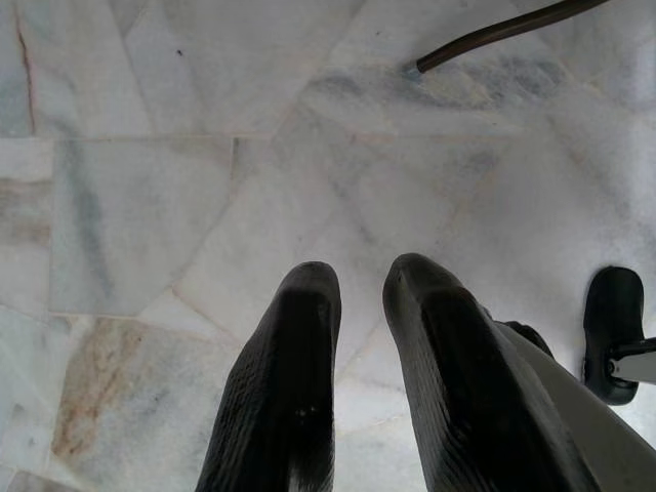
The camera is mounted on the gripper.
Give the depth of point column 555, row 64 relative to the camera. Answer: 643 mm.
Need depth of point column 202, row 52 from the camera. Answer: 739 mm.
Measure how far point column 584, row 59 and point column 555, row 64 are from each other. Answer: 43 mm.
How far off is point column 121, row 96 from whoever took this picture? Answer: 772 mm.
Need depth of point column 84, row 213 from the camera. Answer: 773 mm.
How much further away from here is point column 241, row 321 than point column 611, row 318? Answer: 110 mm.
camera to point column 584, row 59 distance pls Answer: 638 mm.
